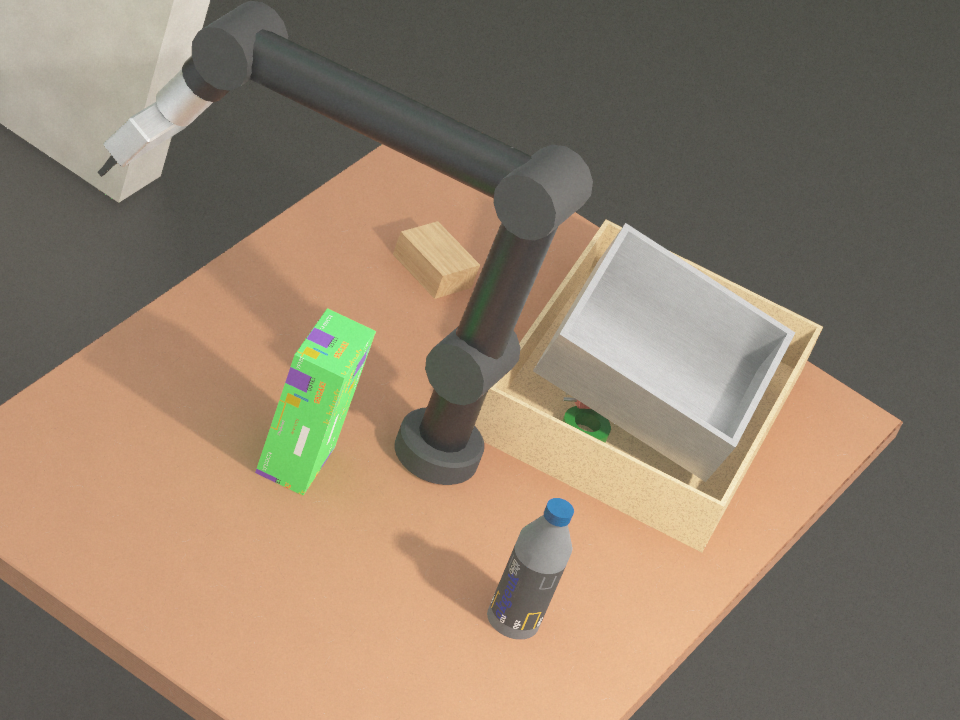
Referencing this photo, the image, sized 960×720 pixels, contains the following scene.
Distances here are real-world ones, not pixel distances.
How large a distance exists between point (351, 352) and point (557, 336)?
0.950ft

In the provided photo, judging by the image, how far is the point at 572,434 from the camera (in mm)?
3444

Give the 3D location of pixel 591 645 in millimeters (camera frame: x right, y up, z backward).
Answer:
(121, -311, -3297)

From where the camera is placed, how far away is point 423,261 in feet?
12.034

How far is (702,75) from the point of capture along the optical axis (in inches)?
218.51

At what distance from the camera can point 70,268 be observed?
463.2 cm

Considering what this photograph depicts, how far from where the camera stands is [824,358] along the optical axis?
5013 millimetres

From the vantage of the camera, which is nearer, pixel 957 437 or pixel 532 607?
pixel 532 607

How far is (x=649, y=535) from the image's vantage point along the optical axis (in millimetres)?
3460

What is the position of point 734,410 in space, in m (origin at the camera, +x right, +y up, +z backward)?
(0.300, -0.060, -3.568)

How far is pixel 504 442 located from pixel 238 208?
1.476 metres

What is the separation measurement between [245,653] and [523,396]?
0.588 m

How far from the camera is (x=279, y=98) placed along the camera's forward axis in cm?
511.8

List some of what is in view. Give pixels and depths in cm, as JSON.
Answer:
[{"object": "bin", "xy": [665, 353], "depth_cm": 357.5}, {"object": "box", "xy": [315, 401], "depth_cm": 326.1}]

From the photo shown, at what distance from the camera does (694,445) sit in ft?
11.369

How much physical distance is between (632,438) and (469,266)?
0.983ft

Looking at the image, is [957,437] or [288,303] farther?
[957,437]

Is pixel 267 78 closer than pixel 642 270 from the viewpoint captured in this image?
Yes
